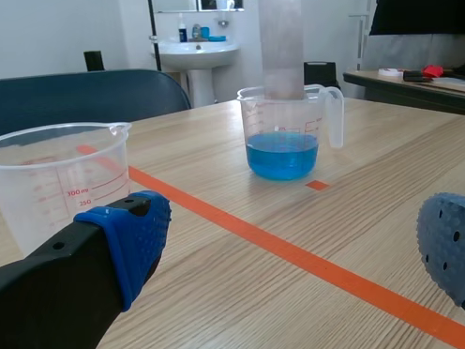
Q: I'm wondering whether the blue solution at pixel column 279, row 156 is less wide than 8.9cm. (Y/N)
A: Y
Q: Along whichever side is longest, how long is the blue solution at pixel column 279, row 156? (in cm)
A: about 7.3cm
